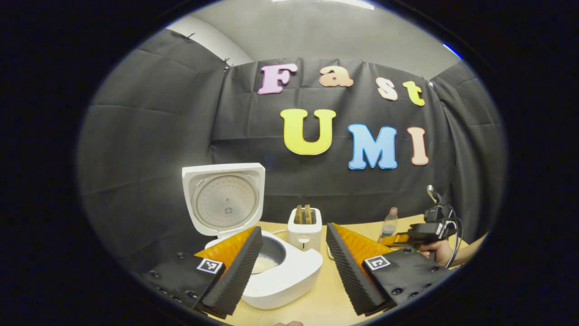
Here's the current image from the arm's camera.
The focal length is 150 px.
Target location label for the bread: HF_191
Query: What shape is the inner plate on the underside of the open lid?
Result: Round
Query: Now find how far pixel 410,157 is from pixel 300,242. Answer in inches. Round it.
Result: 37
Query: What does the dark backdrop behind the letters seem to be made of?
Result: It seems to be made of fabric.
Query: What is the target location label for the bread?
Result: The target location label for the bread is HF_191.
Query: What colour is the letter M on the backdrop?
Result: Blue
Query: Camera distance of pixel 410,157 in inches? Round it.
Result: 30
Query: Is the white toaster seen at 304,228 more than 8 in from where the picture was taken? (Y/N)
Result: Y
